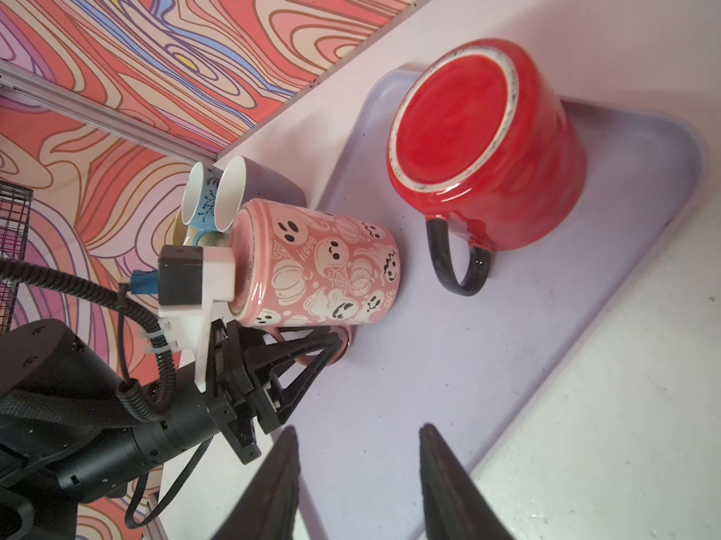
Input: Taking error as where the robot ended minus where it should be, in image x increasing rightward: if it should be at the pink mug near (317, 265) but ended at the red mug near (485, 150), is the error positive or negative?
Output: positive
Input: Scanning the photo from top to bottom, do you reach the pink mug near (317, 265) before the red mug near (485, 150)?
Output: no
Input: To come at the red mug near (485, 150) from its side facing the gripper, should you approach it from its left or right, in the camera's view?
Output: left
Input: If y increases upward from the bottom of the image, is the y of the pink mug near (317, 265) minus the y of the red mug near (485, 150) negative or positive?
Output: negative
Input: If the camera's near clipping plane were pushed steadily outward, which of the red mug near (485, 150) or the pink mug near (317, 265) would get clipped first?
Output: the red mug
